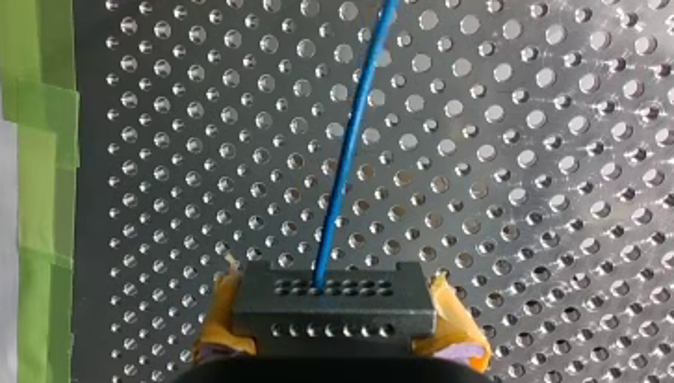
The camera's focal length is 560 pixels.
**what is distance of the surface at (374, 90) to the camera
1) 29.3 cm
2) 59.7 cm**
1)

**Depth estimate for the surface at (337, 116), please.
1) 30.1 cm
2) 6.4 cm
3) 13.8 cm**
1)

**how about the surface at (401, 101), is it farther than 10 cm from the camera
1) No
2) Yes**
2)

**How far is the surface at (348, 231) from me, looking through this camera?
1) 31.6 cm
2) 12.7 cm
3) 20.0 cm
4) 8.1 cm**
1)

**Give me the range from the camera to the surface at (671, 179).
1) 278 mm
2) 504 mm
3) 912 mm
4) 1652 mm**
1)

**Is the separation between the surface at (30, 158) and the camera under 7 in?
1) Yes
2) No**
2)

